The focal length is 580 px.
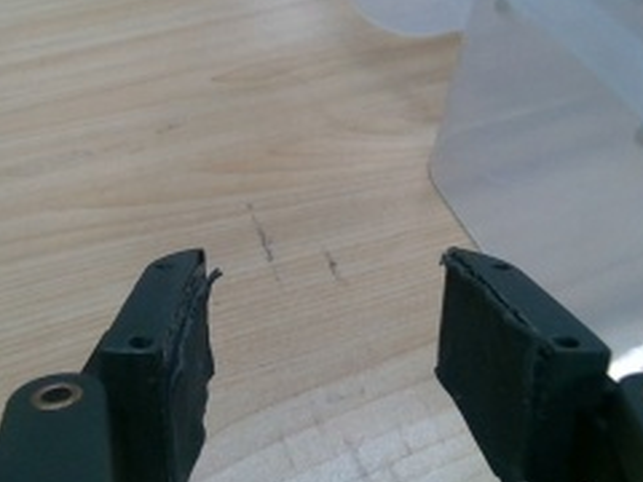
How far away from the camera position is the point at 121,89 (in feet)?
0.885

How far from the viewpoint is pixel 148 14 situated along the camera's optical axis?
0.307 metres

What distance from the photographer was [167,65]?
0.928 ft

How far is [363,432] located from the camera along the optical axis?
181 mm

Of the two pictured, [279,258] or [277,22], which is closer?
[279,258]

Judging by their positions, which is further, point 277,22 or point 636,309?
point 277,22

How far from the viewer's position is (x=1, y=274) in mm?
204

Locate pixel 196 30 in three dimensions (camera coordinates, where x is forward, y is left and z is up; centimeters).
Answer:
(30.1, 6.5, 10.9)

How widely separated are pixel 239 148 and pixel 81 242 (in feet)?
0.257

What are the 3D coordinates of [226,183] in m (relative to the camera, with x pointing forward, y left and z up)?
(0.240, 0.040, 0.024)

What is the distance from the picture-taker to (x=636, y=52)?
13.9cm

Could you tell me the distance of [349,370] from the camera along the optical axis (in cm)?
19.4

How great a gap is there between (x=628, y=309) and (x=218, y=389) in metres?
0.125

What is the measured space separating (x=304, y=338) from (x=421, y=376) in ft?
0.134

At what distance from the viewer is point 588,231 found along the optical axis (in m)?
0.176

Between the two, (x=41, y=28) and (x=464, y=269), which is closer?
(x=464, y=269)

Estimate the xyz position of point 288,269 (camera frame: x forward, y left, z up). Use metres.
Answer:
(0.216, 0.013, -0.011)

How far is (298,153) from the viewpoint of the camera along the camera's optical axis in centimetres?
25.2

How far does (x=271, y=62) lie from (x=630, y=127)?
181 millimetres

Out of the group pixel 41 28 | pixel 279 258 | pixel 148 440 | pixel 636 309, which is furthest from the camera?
pixel 41 28

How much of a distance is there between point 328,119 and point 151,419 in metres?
0.211

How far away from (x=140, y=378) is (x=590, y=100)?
5.51 inches

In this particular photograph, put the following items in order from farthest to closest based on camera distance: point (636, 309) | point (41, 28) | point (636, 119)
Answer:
point (41, 28) > point (636, 309) > point (636, 119)
